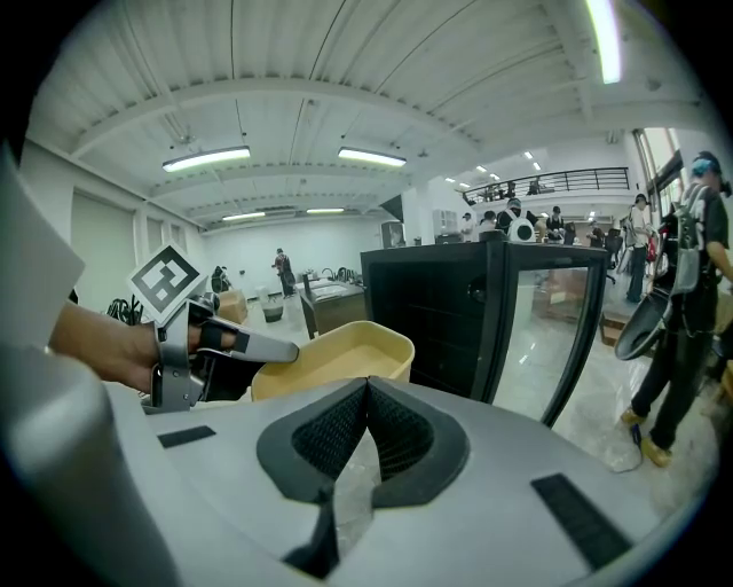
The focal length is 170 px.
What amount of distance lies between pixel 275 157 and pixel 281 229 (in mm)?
2741

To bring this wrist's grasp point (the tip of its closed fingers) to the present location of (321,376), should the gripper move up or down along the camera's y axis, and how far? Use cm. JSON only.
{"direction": "down", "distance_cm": 5.3}

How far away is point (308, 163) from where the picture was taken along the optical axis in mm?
2736

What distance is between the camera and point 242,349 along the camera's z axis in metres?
0.14

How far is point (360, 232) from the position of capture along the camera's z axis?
555.1 centimetres

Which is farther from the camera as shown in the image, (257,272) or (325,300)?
(257,272)

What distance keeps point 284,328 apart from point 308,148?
3039mm

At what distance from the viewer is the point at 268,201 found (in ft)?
13.09

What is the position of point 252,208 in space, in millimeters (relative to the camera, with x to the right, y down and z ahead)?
(-3143, -2313, 3945)

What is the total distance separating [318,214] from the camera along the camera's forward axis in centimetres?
506.8

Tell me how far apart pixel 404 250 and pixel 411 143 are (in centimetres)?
330.8

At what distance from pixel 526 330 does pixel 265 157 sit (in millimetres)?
3653

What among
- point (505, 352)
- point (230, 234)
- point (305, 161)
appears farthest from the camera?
point (230, 234)

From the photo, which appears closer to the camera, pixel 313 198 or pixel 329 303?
pixel 329 303

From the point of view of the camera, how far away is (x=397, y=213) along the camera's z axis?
5019 mm

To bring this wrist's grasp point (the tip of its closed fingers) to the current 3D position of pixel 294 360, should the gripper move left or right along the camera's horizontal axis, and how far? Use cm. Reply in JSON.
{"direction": "left", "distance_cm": 7.7}

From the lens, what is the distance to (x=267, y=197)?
3.84 m

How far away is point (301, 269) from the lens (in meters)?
5.14

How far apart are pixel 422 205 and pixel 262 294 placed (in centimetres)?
502.7

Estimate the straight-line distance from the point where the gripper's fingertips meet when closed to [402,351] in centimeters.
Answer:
9.9

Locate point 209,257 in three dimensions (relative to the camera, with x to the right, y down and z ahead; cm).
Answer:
(-481.9, -107.3, 411.8)

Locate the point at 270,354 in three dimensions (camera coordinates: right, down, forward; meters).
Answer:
(-0.101, 0.065, 0.161)

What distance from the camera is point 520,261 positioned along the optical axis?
0.19 m

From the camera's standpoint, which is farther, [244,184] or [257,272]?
[257,272]

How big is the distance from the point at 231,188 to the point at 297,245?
2.44 m

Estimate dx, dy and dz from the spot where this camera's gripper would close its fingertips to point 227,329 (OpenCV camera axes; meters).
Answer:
(-0.131, -0.017, 0.034)

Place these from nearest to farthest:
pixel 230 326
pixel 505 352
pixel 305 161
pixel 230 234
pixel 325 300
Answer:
1. pixel 230 326
2. pixel 505 352
3. pixel 325 300
4. pixel 305 161
5. pixel 230 234
